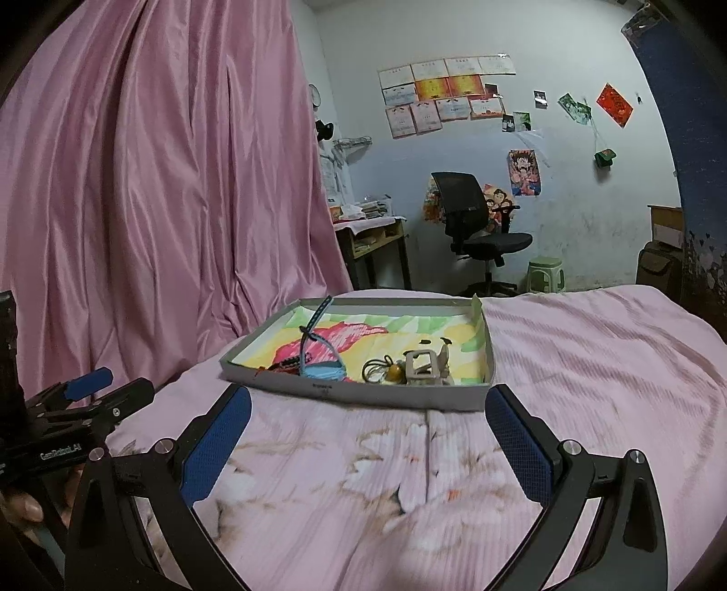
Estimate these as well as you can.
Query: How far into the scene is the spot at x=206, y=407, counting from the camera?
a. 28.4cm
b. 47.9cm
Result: a
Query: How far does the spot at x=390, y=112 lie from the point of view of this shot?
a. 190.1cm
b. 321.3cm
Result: a
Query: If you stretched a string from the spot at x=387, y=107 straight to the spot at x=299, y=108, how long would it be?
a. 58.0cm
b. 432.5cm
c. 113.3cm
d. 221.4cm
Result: c
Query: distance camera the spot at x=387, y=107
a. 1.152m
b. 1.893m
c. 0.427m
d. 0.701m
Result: b
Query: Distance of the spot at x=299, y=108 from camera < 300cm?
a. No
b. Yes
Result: b
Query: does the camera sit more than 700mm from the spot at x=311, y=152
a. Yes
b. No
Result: a
